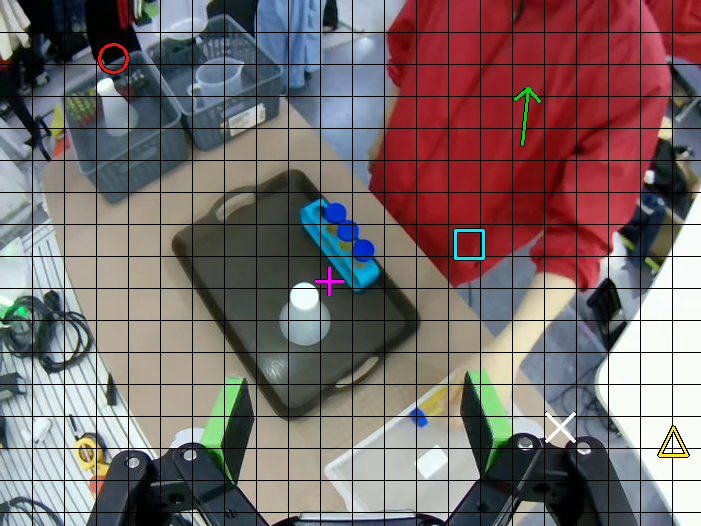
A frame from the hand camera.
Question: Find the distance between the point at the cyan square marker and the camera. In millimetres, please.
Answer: Approximately 692 mm.

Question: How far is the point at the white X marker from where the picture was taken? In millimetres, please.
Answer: Approximately 619 mm.

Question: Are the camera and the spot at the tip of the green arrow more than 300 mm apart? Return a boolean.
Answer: True

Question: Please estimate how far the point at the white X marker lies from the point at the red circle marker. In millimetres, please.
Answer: Approximately 2199 mm.

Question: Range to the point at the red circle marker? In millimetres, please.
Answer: Approximately 1487 mm.

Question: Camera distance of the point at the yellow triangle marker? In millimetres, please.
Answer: Approximately 629 mm.

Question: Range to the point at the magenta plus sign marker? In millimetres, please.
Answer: Approximately 692 mm.

